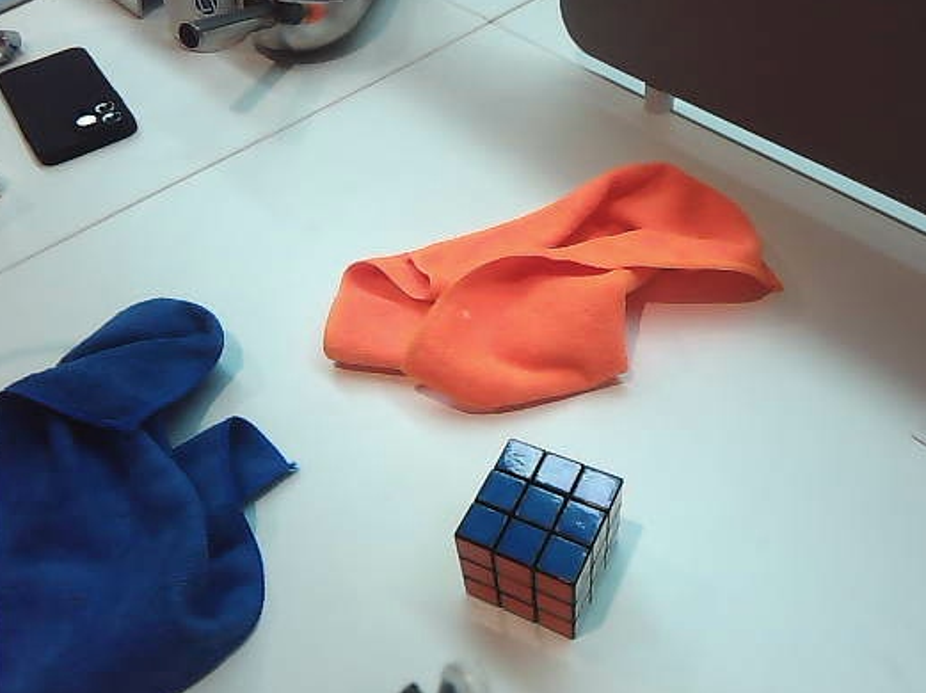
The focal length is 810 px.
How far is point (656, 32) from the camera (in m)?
0.592
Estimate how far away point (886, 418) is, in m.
0.446
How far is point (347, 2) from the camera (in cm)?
70.0
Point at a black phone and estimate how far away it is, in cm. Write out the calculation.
Pixel: (66, 105)
Endpoints: (19, 127), (108, 82)
Apparent span = sqrt((108 - 19)**2 + (127 - 82)**2) = 100 px
True span ~ 8.1 cm
Distance from the camera = focal length * true span / apparent span = 810 * 8.1 / 100 = 65.6 cm
